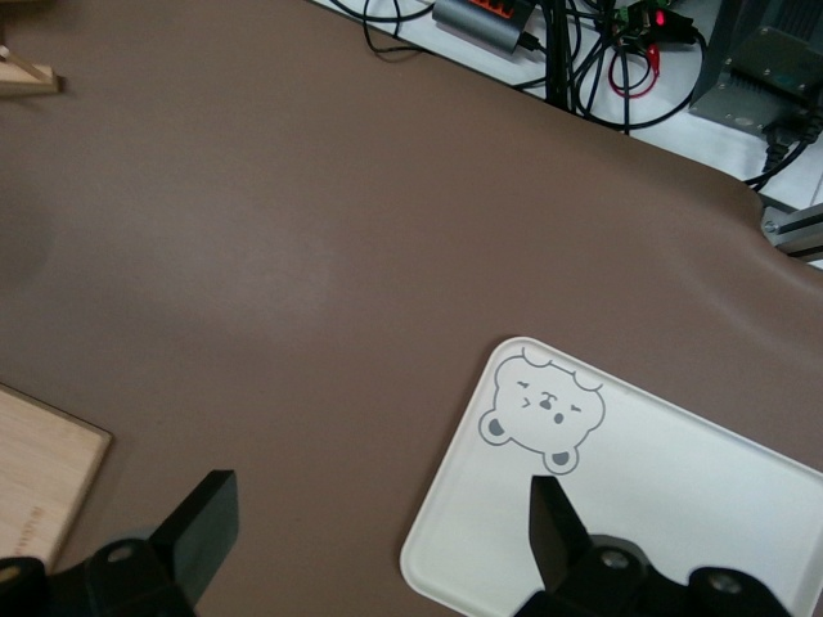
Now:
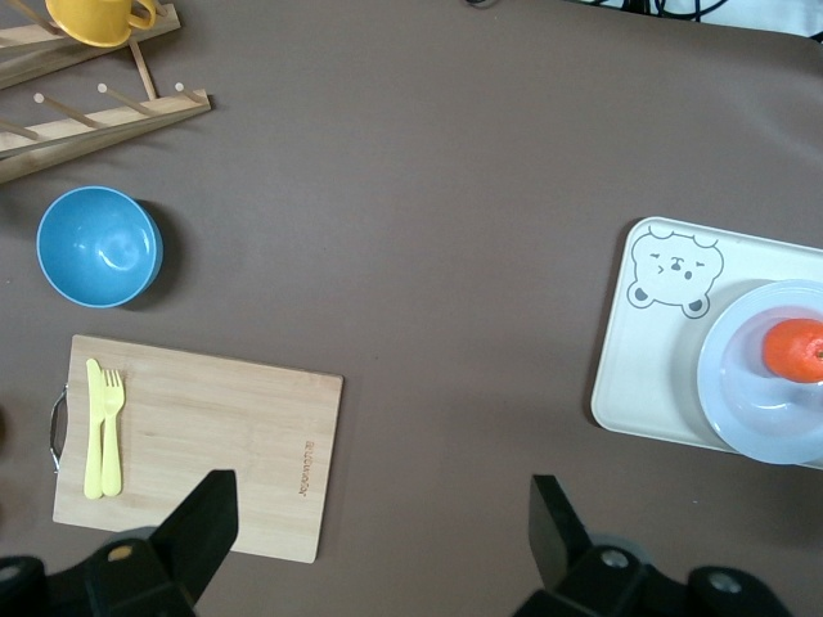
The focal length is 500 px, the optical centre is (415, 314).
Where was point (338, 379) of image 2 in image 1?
[100, 437]
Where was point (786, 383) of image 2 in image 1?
hidden
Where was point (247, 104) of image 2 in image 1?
[101, 97]
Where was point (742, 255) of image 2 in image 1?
[628, 410]
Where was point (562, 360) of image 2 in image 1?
[382, 484]
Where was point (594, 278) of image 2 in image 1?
[444, 393]
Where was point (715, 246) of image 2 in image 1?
[598, 391]
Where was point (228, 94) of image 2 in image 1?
[82, 80]
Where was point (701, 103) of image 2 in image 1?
[612, 222]
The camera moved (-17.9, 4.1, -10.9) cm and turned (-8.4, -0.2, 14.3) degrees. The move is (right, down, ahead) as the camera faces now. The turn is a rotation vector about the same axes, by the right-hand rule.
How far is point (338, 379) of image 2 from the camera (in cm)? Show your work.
Same point in image 1: (100, 437)
Lens distortion: small
Corrected for the turn = (100, 437) rotated by (8.4, 0.2, -14.3) degrees = (143, 432)
Parallax in x = 143 - 338 = -195 px
Pixels from centre = 143 - 415 = -272 px
Depth = (focal length * move right - pixels from centre * move ahead) / parallax = (500 * (-17.9) - (-272) * (-10.9)) / (-195) = (-8950 - 2964.8) / (-195) = -11914.8 / (-195) = 61.1 cm
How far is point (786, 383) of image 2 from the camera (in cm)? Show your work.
Same point in image 1: hidden, so can't triangulate
Estimated depth: about 61.6 cm
